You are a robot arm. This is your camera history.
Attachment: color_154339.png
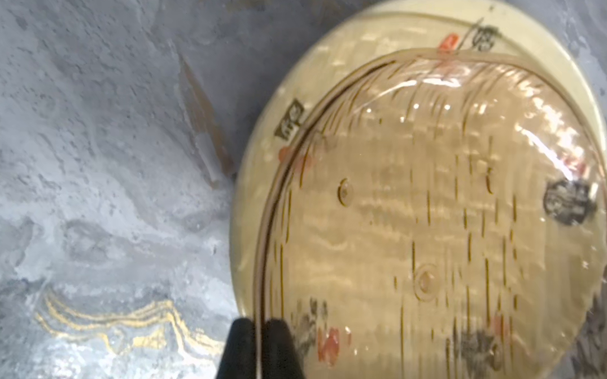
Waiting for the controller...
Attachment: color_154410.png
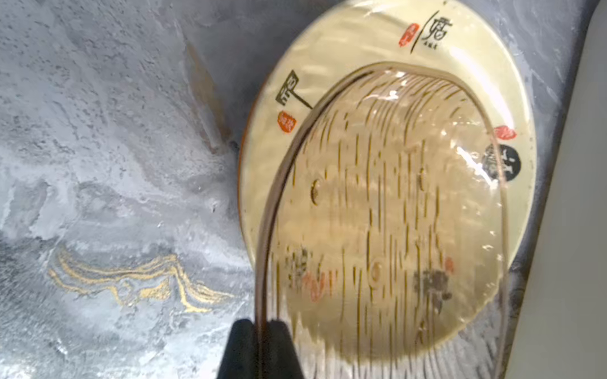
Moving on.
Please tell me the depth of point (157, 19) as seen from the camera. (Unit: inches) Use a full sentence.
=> The distance from the camera to point (157, 19) is 6.0 inches.
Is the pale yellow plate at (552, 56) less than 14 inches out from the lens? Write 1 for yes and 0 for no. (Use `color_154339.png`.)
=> 1
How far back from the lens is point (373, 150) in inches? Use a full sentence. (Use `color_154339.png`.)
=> The z-distance from the camera to point (373, 150) is 5.5 inches.
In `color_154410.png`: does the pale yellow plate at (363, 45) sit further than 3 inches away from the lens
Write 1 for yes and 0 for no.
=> 1
